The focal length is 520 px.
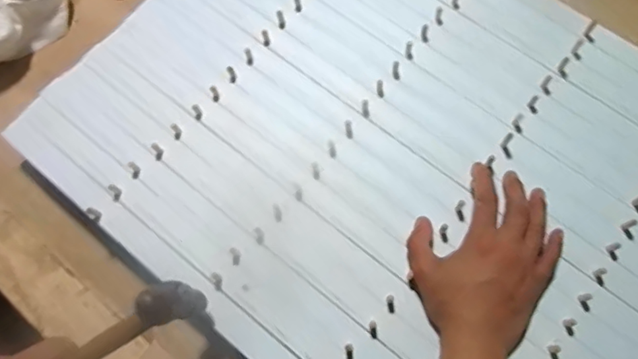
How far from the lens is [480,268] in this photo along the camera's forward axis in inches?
16.14

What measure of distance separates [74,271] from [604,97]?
548 millimetres

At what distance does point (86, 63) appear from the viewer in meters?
0.544

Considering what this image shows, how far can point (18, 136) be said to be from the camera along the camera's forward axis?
0.529 m

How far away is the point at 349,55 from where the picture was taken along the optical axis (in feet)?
1.727

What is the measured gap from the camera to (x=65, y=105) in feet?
1.735

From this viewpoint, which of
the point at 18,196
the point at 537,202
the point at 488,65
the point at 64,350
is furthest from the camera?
the point at 18,196

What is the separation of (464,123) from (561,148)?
0.095m

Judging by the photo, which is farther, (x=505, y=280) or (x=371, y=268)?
(x=371, y=268)

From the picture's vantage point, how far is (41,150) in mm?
522

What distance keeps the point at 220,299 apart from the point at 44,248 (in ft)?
0.692

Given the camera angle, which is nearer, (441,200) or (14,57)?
(441,200)

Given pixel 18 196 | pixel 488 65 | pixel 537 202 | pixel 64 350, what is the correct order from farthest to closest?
pixel 18 196, pixel 488 65, pixel 537 202, pixel 64 350

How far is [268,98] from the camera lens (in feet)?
1.714

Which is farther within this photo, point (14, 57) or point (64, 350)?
point (14, 57)

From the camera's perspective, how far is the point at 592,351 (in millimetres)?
423

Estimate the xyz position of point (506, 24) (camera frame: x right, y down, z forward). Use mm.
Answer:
(192, -159, 519)

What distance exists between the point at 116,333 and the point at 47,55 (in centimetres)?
37.2

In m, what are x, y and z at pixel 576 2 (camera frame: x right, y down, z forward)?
(0.293, -0.201, 0.569)

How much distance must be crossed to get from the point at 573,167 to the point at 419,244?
0.168 metres

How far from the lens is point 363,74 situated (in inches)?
20.38

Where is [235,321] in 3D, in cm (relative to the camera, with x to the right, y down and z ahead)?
(-7.0, 12.0, 45.6)

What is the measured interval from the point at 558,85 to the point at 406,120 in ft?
0.502
